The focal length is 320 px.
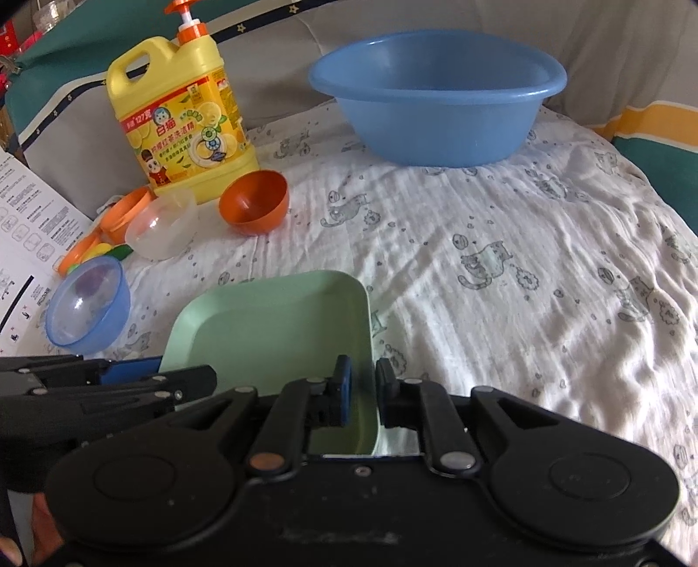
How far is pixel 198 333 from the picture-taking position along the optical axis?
0.631 ft

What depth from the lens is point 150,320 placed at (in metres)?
0.235

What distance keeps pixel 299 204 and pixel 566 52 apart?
0.436 meters

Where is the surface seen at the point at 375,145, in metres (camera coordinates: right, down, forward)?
(0.014, -0.142, 0.302)

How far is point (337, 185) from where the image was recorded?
0.981 ft

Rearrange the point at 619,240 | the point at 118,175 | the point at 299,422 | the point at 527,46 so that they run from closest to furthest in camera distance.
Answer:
the point at 299,422, the point at 619,240, the point at 527,46, the point at 118,175

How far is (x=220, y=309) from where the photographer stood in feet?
0.655

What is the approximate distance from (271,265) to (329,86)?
6.36 inches

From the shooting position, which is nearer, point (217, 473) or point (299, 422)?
point (217, 473)

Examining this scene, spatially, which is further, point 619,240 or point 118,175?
point 118,175

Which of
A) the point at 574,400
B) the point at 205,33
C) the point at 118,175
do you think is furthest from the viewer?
the point at 118,175

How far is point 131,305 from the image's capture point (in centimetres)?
25.4

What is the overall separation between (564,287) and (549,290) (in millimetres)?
12

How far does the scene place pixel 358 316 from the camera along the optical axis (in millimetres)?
177

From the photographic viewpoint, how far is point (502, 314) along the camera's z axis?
0.572 feet

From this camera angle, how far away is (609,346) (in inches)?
5.50

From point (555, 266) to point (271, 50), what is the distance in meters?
0.455

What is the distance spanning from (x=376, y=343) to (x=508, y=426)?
11.6 centimetres

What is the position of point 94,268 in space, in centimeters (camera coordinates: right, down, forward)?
(-26.4, -1.9, 23.8)

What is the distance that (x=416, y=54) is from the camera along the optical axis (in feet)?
1.137

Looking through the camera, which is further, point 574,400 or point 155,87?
point 155,87

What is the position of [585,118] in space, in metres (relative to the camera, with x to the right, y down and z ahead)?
(0.337, -0.255, 0.352)

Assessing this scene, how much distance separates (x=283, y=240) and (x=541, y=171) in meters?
0.245
